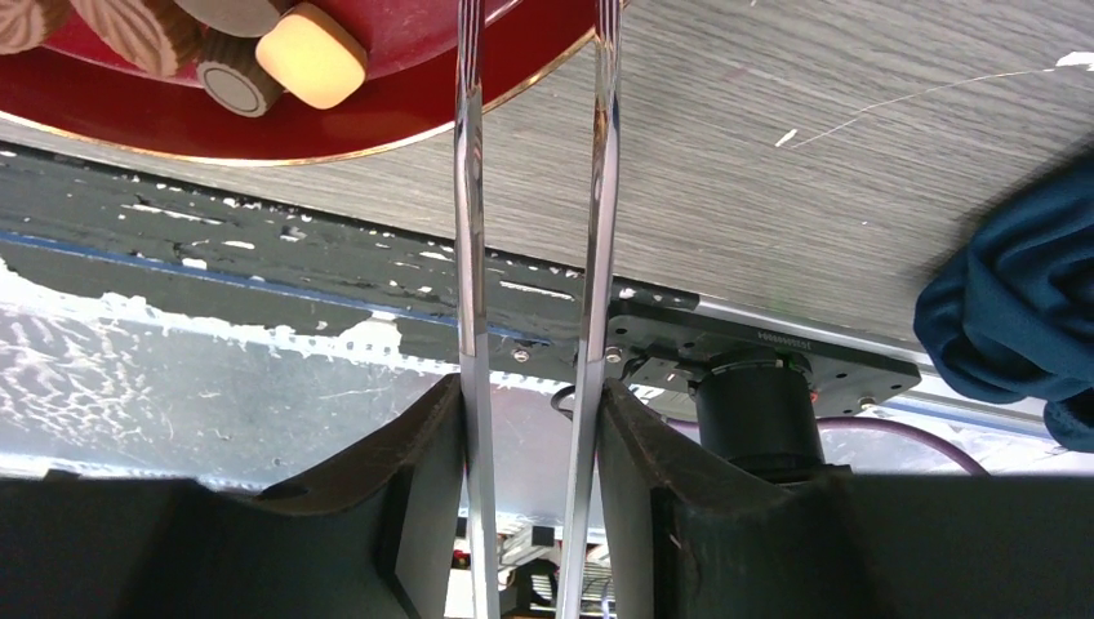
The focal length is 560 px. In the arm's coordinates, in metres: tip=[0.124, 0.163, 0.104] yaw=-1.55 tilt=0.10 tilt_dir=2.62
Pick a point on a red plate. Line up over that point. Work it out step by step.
Red plate: pixel (74, 90)
Going straight down, the gripper lands at: (545, 144)
Gap right in the picture ≈ -0.150 m
Gap up in the picture ≈ 0.029 m
Picture right, in the arm's axes = (cos(yaw), sin(yaw)) = (cos(-1.55), sin(-1.55)) = (0.021, -1.000)
Picture up, in the arm's axes = (-sin(yaw), cos(yaw)) = (1.000, 0.021)
Move = gap right · picture right + gap up · picture up = -0.150 · (0.021, -1.000) + 0.029 · (1.000, 0.021) = (0.026, 0.151) m
Goal = tip + move = (0.124, 0.163) + (0.026, 0.151) = (0.150, 0.314) m
Distance to move = √(0.026² + 0.151²) = 0.153 m
Already lined up (within 0.02 m)? 0.153 ≥ 0.02, so no
